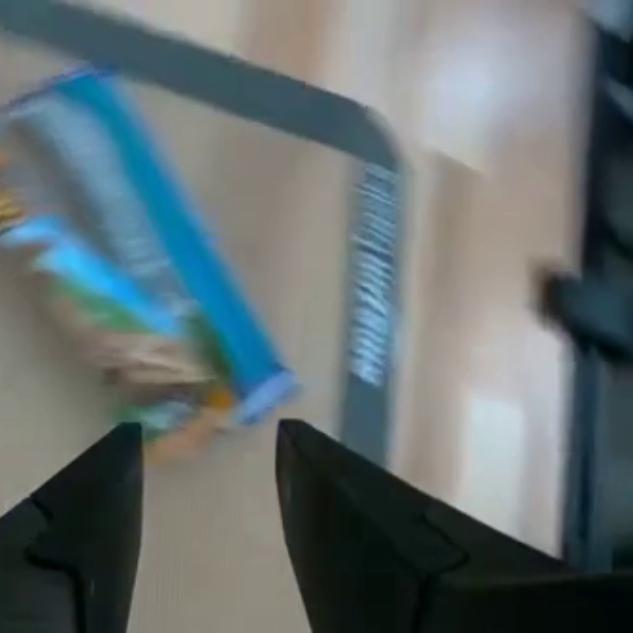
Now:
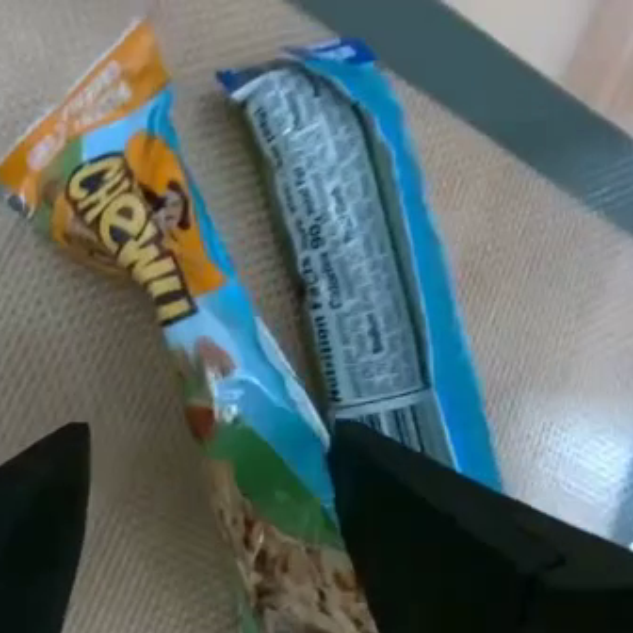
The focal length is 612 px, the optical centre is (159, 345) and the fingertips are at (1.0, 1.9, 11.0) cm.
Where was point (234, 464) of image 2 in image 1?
[72, 298]
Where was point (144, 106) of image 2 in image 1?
out of view
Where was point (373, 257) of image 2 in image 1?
[123, 185]
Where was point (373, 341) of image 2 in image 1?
[137, 234]
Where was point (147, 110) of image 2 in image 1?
out of view
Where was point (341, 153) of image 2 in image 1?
[91, 132]
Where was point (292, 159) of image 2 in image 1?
[63, 142]
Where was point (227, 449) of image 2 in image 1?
[63, 289]
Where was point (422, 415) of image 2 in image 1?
[178, 267]
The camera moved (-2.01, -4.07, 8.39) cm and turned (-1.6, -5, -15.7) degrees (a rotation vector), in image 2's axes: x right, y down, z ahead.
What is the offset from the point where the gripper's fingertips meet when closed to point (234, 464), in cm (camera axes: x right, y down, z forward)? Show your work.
In image 1: (72, 298)
Lens distortion: small
Without the rotation = (72, 298) rotated by (1.6, 5, 15.7) degrees = (143, 267)
Disparity in y = 267 - 464 = -197 px
Pixels from centre = 267 - 345 = -78 px
Depth = (focal length × move down - pixels from centre × move ahead) / disparity = (612 × (-4.07) - (-78) × 8.39) / (-197) = (-2490.84 - (-654.42)) / (-197) = -1836.42 / (-197) = 9.3 cm
Right of the camera = (x - centre x) × depth / focal length = (234 - 159) × 9.3 / 612 = 1.1 cm
Down from the camera = (y - centre y) × depth / focal length = (464 - 345) × 9.3 / 612 = 1.8 cm
Offset = (right, down, depth) - fingertips = (1.1, 1.8, 9.3) - (1.0, 1.9, 11.0) = (0.1, -0.1, -1.7) cm
Would closing now pinch that exact spot? yes
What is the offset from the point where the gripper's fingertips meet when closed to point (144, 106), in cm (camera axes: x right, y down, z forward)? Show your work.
In image 1: out of view, so can't triangulate
Depth by eye ≈ 11.5 cm
Right of the camera = (x - centre x) × depth / focal length = (144 - 159) × 11.5 / 612 = -0.3 cm
Down from the camera = (y - centre y) × depth / focal length = (106 - 345) × 11.5 / 612 = -4.5 cm
Offset = (right, down, depth) - fingertips = (-0.3, -4.5, 11.5) - (1.0, 1.9, 11.0) = (-1.3, -6.4, 0.5) cm
Would closing now pinch that exact spot? no
